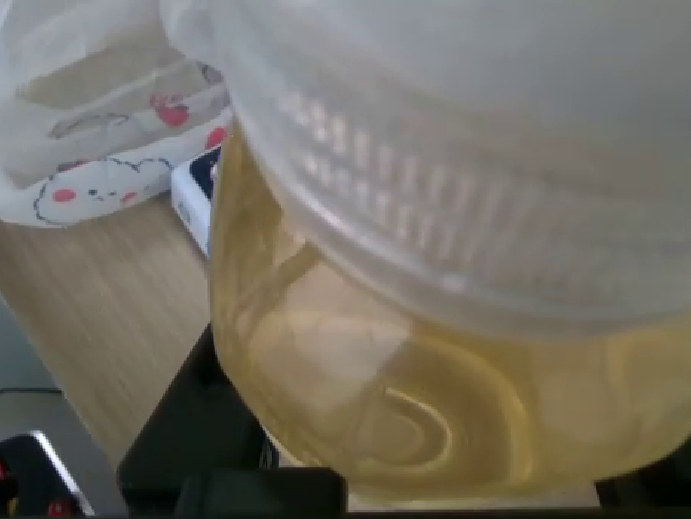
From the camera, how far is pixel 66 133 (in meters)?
0.457

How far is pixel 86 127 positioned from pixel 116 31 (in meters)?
0.112

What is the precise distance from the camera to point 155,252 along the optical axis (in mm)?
420

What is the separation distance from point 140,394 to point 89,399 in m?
0.033

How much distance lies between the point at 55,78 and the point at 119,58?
63mm

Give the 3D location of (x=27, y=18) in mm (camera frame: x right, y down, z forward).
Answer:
(-273, -207, 431)

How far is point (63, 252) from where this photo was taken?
1.327ft

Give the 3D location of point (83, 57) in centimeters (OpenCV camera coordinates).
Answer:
(-25.6, -19.9, 49.0)

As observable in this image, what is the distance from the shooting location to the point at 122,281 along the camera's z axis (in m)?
0.402

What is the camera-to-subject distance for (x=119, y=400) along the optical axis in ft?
1.182

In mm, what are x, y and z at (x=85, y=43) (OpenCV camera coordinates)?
(-253, -211, 486)

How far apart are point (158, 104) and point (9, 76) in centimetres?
12.1

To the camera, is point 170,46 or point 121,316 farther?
point 170,46

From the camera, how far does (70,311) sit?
384mm

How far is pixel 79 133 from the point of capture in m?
0.461

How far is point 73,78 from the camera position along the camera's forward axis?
48.4 centimetres

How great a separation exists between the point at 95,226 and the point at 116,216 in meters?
0.018

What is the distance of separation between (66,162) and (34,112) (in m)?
0.068

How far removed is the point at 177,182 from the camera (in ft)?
1.301

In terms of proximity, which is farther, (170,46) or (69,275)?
(170,46)
